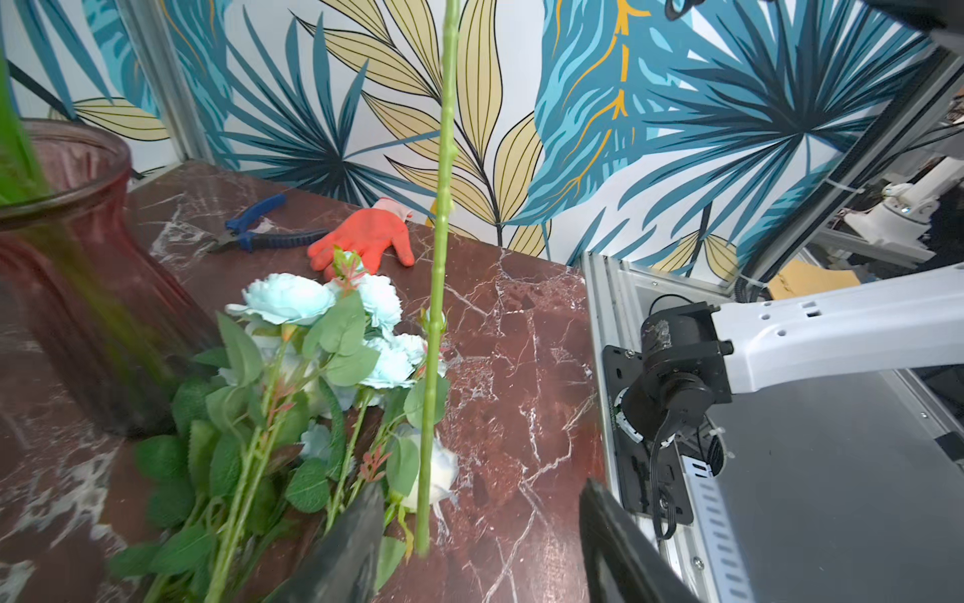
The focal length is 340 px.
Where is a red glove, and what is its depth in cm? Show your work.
Position in the image: (373, 229)
Opposite edges: (308, 254), (407, 233)
Apparent size = √((407 - 308)² + (254 - 233)²) = 101 px
Real size ≈ 15.1 cm
Depth = focal length · real size / apparent size = 340 · 15.1 / 101 = 50.8 cm
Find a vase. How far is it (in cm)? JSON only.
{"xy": [118, 327], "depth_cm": 23.3}
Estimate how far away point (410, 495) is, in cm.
27.3
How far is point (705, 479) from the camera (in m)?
0.381
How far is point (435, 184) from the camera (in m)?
0.599
